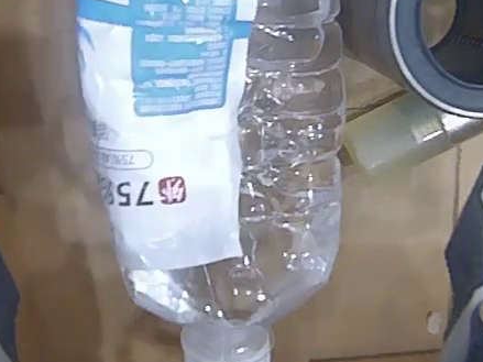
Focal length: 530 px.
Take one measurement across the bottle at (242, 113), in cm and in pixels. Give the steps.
Actual span ≈ 7.8 cm
Opposite edges: (92, 125), (344, 105)
Span in pixels = √((344 − 92)² + (125 − 105)²) = 253 px
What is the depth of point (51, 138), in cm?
19.9
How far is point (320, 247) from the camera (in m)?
0.170
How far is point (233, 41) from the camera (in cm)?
14.2
